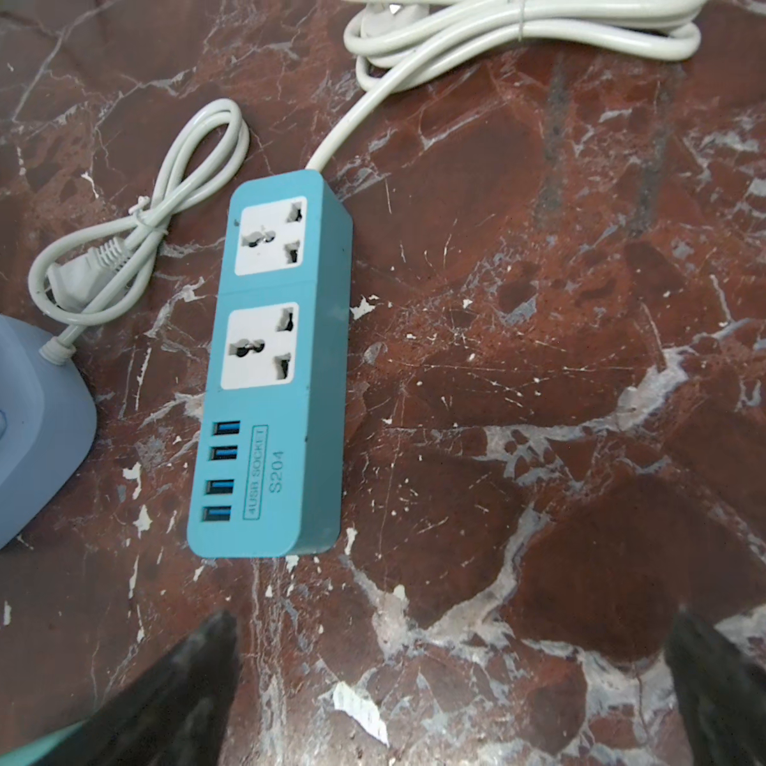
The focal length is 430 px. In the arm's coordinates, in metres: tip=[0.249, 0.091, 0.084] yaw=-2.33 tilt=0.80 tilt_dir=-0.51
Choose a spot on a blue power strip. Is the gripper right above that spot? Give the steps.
Blue power strip: at (276, 371)
Where the gripper would land: (491, 588)
Error right in the image ≈ -0.081 m
Error up in the image ≈ 0.079 m
Image right, in the arm's axes = (cos(yaw), sin(yaw)) = (cos(-2.33), sin(-2.33)) = (-0.688, -0.725)
Image up, in the arm's axes = (-sin(yaw), cos(yaw)) = (0.725, -0.688)
Move = error right * image right + error up * image up = -0.081 * (-0.688, -0.725) + 0.079 * (0.725, -0.688) = (0.113, 0.004) m
Goal = tip + move = (0.249, 0.091) + (0.113, 0.004) = (0.362, 0.095) m
Length of the move = sqrt(0.113^2 + 0.004^2) = 0.113 m
Lined up (within 0.02 m)? 0.113 >= 0.02, so no
